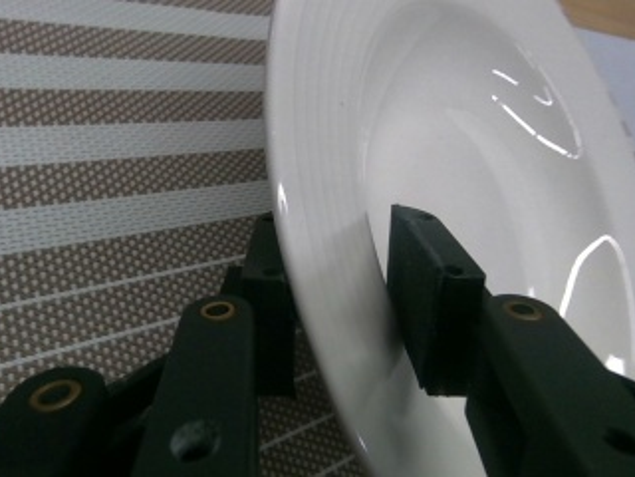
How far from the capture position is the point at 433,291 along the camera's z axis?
0.255ft

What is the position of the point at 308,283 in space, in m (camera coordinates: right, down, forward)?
(-0.002, 0.009, 0.084)

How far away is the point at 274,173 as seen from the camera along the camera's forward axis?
85 mm

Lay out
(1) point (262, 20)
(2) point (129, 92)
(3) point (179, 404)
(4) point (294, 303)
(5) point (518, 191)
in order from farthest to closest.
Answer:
(5) point (518, 191)
(1) point (262, 20)
(2) point (129, 92)
(4) point (294, 303)
(3) point (179, 404)

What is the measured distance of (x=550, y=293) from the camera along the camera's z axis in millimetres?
181

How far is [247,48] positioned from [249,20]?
13 millimetres

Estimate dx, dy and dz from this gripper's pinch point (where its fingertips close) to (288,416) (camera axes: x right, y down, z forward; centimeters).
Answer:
(-1.3, 4.7, 0.6)

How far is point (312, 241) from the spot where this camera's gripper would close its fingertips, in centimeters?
2.6

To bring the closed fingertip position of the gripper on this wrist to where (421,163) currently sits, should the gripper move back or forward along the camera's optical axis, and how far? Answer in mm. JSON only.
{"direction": "forward", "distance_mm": 54}

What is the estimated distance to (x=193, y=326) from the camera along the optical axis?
2.67 inches

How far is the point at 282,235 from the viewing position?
0.084 metres

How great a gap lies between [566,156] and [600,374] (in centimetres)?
16.0

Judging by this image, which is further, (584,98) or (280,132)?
(584,98)

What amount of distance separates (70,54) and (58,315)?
2.99 inches

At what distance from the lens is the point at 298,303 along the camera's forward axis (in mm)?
82

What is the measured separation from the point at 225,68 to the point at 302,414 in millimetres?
115

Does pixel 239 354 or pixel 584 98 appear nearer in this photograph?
pixel 239 354

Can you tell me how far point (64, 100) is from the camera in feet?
0.382

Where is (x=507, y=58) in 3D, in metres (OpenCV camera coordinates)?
(0.078, -0.075, 0.181)

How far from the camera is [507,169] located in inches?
7.40

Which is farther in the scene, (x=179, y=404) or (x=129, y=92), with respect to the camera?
(x=129, y=92)

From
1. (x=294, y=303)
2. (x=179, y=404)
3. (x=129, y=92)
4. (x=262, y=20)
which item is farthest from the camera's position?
(x=262, y=20)

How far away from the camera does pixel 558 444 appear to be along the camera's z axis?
0.166ft

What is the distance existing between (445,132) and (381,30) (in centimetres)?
5.9

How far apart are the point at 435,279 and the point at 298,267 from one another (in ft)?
0.083

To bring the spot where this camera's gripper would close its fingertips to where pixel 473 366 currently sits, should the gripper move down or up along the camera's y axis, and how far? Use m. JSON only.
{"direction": "down", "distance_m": 0.021}

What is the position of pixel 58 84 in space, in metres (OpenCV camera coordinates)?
(-0.073, -0.043, 0.117)
